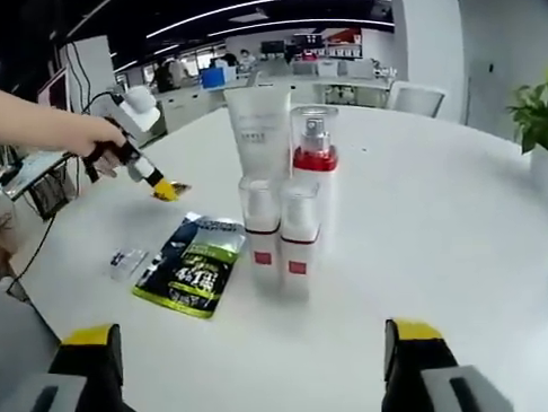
So how far away from us is the point at (x=326, y=78) in this picture in centimeters? Leave out the unit.
=> 245.7
If you measured from the camera, would the point at (x=202, y=292) or the point at (x=408, y=80) be closer?
=> point at (x=202, y=292)
In this image, which is closer: the point at (x=178, y=350) or the point at (x=219, y=168)?
=> point at (x=178, y=350)
How far is the point at (x=55, y=265) from where the picture was taken in centimeters? Leave out the unit.
=> 27.7
